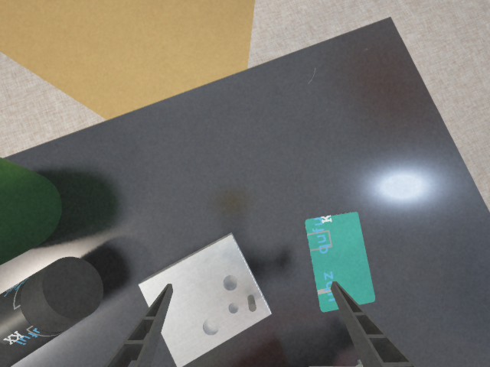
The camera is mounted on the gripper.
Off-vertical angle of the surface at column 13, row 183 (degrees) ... 10
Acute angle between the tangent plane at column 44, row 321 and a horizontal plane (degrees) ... 24
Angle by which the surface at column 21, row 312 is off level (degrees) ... 6
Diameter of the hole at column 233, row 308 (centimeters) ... 1
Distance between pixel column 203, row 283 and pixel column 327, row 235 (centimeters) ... 12
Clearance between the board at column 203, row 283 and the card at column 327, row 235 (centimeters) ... 5
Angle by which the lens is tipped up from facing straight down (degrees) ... 6
